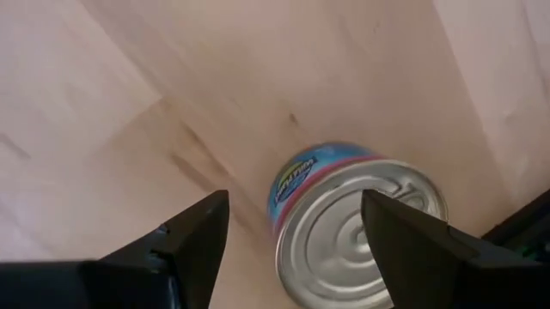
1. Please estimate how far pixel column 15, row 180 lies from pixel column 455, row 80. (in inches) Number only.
9.5
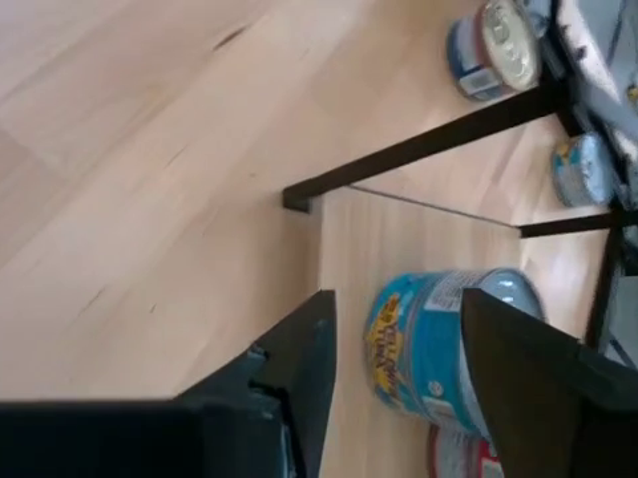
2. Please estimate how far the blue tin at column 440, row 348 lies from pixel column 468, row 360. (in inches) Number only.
4.0
